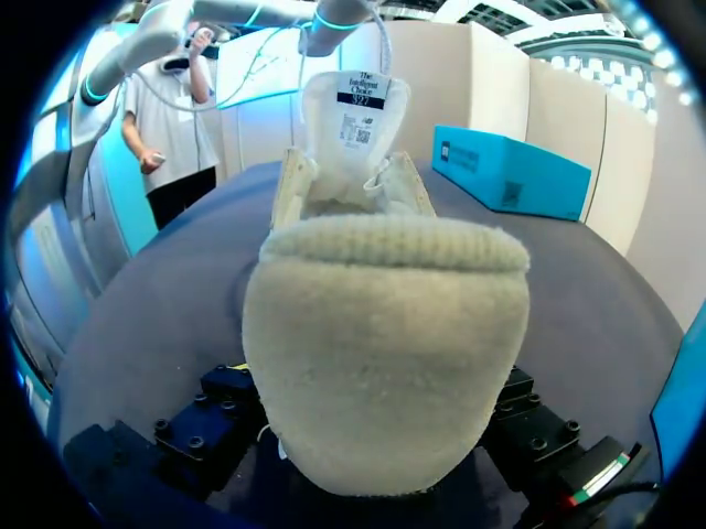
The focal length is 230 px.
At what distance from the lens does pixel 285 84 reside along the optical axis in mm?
1191

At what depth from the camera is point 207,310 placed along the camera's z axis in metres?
0.170

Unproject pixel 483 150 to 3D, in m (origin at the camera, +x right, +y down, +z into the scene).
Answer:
(0.220, -0.231, 0.362)

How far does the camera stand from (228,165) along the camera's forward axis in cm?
155.6

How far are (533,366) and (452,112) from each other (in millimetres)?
1751

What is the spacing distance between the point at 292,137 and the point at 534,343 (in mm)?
2002

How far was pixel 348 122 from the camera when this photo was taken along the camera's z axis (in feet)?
0.455

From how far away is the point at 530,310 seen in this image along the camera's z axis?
0.175 metres

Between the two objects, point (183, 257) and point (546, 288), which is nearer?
point (546, 288)

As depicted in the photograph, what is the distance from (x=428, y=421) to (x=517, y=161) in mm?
427

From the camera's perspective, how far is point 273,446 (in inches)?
3.62

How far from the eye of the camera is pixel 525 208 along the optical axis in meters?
0.367

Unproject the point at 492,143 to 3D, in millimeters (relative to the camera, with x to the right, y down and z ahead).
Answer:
(223, -230, 329)

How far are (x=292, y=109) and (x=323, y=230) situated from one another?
1983 mm

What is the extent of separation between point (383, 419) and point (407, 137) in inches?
74.31

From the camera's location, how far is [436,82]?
3.989 ft

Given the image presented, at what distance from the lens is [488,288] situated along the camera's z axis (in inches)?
1.77

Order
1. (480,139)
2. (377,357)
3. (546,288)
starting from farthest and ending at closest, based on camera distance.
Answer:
(480,139) → (546,288) → (377,357)

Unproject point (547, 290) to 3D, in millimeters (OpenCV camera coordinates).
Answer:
(194, 21, 196)

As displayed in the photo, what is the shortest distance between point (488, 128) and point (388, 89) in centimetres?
176.9

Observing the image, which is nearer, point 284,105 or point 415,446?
point 415,446

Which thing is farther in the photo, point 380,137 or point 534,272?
point 534,272

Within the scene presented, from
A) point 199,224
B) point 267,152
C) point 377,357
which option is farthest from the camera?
point 267,152
